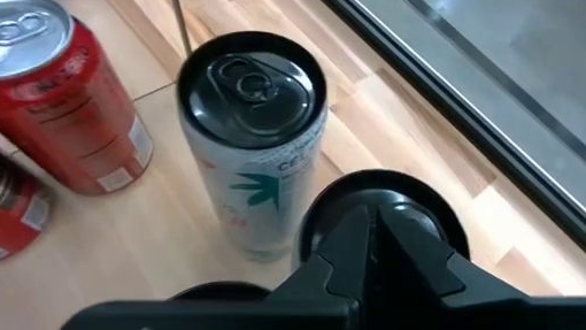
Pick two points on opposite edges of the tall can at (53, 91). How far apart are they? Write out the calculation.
Actual span ≈ 6.6 cm
Edges: (12, 140), (96, 42)
Span in pixels = √((96 − 12)² + (140 − 42)²) = 129 px
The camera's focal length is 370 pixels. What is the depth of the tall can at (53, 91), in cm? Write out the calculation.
Depth = focal length × actual span ÷ span in pixels = 370 × 6.6 ÷ 129 = 18.9 cm
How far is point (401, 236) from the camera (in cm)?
8.2
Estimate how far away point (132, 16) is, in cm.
40.6
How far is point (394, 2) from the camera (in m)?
1.788
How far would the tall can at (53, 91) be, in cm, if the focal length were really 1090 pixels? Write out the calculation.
Depth = focal length × actual span ÷ span in pixels = 1090 × 6.6 ÷ 129 = 55.8 cm
